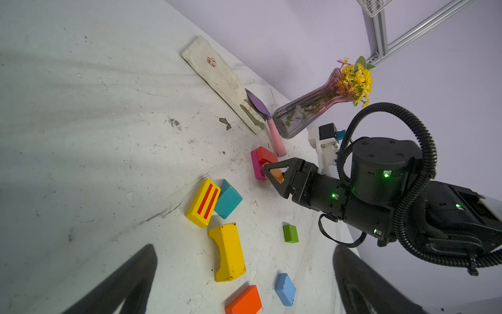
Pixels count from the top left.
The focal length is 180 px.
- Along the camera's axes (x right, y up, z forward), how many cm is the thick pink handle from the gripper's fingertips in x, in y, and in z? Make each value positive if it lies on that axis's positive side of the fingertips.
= 9.6, 6.0, 38.9
